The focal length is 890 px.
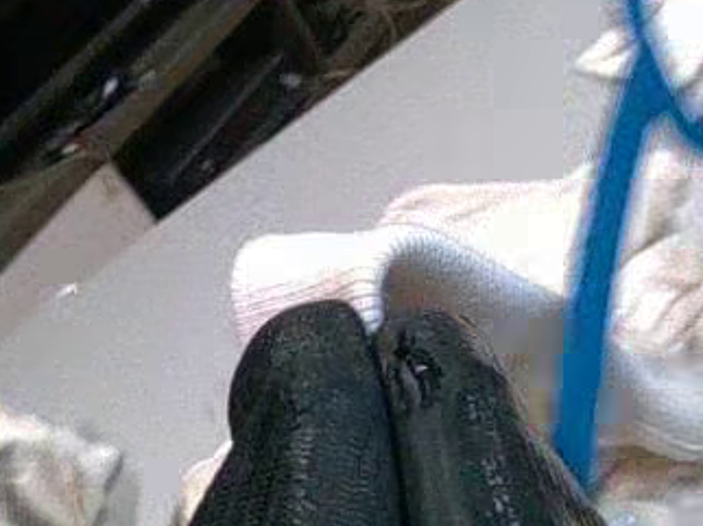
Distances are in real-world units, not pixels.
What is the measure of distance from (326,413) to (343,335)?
1.9cm

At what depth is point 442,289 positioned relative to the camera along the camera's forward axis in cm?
11.6

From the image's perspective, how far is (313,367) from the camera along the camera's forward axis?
0.267ft

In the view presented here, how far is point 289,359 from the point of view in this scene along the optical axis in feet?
0.277

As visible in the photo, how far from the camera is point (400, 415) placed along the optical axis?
76 millimetres

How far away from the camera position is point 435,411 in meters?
0.074

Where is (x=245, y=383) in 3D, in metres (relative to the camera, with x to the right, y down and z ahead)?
(-0.011, 0.012, 0.090)

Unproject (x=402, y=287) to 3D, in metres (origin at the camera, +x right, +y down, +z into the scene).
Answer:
(0.006, 0.003, 0.112)

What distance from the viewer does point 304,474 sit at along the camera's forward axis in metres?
0.065

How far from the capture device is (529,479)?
0.066m

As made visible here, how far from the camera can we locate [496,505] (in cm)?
6.3

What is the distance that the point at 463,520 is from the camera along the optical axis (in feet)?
0.204

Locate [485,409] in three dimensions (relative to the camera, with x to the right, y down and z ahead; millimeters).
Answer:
(11, 12, 73)
